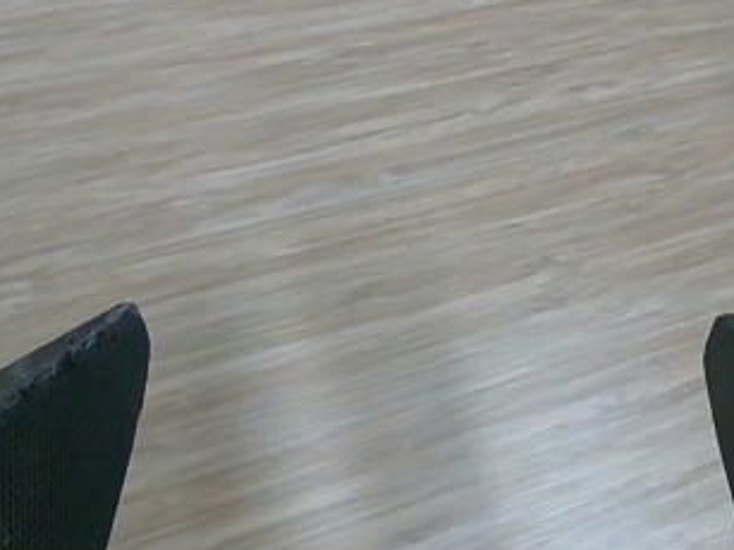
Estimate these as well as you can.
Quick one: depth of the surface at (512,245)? 0.285 meters
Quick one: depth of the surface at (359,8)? 0.294 meters
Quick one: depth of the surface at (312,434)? 0.263 meters
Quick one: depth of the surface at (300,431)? 0.263 meters
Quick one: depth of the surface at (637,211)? 0.295 meters
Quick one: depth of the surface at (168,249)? 0.268 meters
